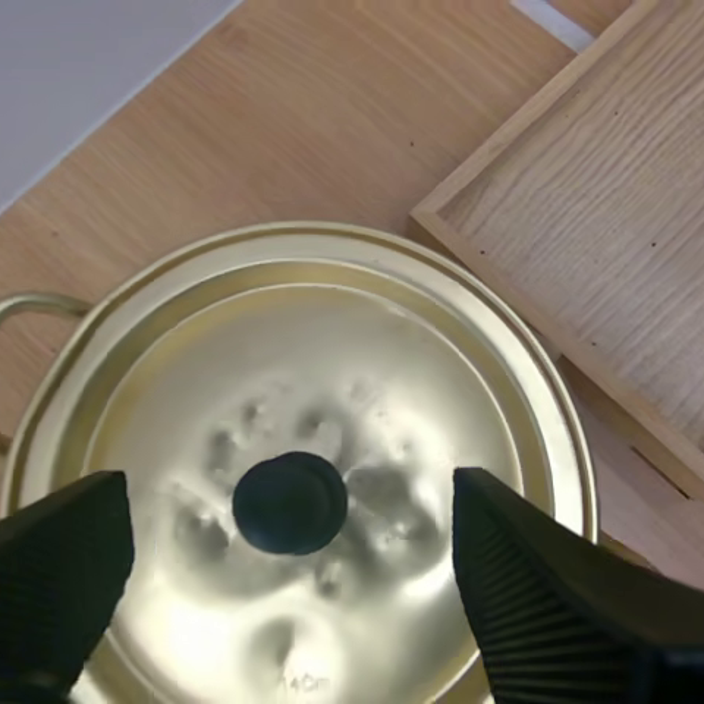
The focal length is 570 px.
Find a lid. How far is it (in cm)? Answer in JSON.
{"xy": [336, 345], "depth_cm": 17.5}
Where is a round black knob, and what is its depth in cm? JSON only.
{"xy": [291, 499], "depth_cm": 13.8}
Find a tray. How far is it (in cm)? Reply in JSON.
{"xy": [632, 211], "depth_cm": 24.2}
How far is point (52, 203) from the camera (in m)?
0.267
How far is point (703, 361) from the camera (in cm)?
22.9
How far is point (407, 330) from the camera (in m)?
0.176
